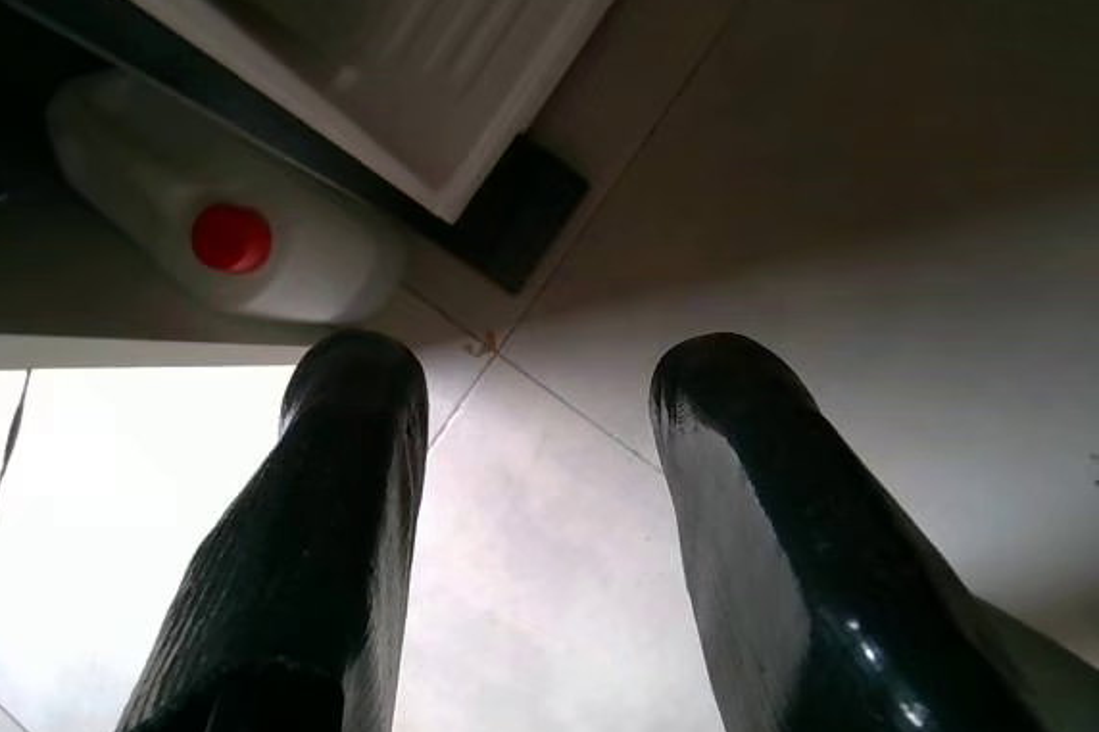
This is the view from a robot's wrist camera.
Width-wise, the red cap located at (229, 237) comes in at 0.045 m.
Measured from the camera, the red cap located at (229, 237) is 0.445 m away.
